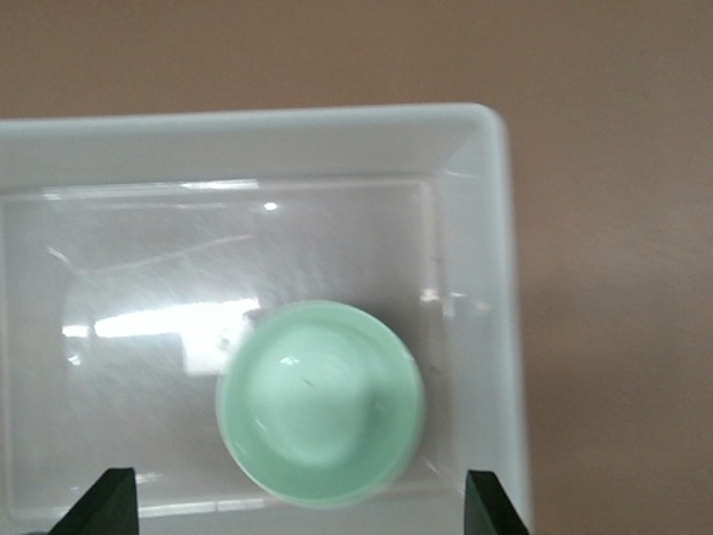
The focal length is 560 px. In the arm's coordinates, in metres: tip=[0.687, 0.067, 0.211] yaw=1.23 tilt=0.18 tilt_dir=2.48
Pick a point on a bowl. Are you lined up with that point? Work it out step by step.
Bowl: pixel (321, 403)
Going straight down, the gripper lands at: (305, 411)
Gap right in the image ≈ 0.011 m
Gap up in the image ≈ 0.005 m
Image right, in the arm's axes = (cos(yaw), sin(yaw)) = (cos(1.23), sin(1.23)) = (0.334, 0.942)
Image up, in the arm's axes = (-sin(yaw), cos(yaw)) = (-0.942, 0.334)
Move = gap right × image right + gap up × image up = 0.011 × (0.334, 0.942) + 0.005 × (-0.942, 0.334) = (-0.001, 0.012) m
New position = tip + move = (0.687, 0.067) + (-0.001, 0.012) = (0.686, 0.079) m
Distance to move = √((-0.001)² + 0.012²) = 0.012 m
Lined up (within 0.02 m)? 0.012 < 0.02, so yes
